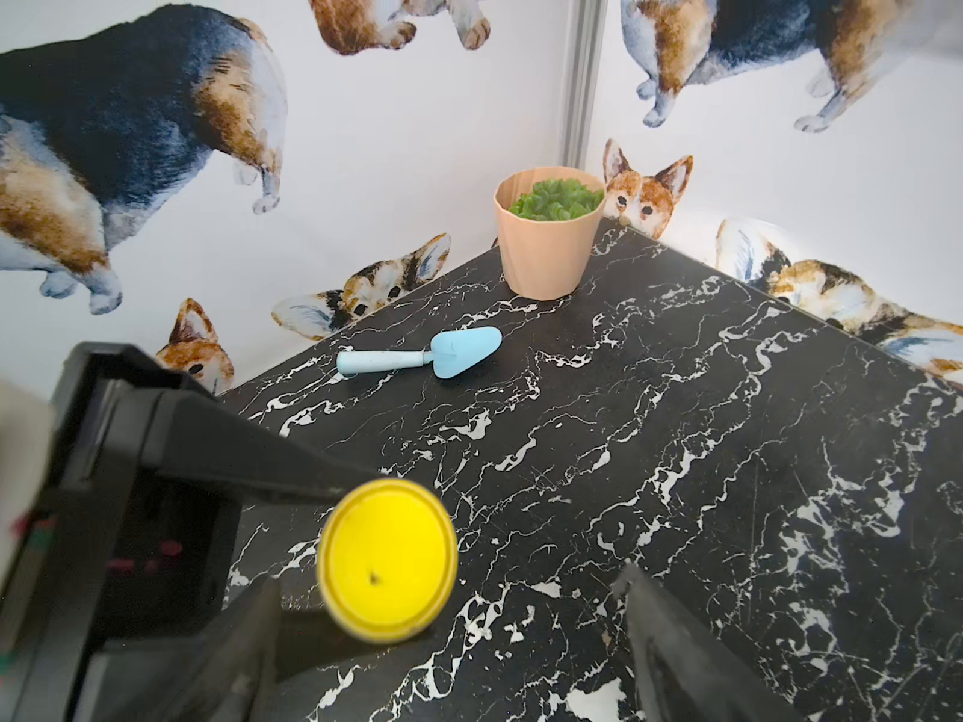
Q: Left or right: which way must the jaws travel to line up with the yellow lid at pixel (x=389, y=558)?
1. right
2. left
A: 2
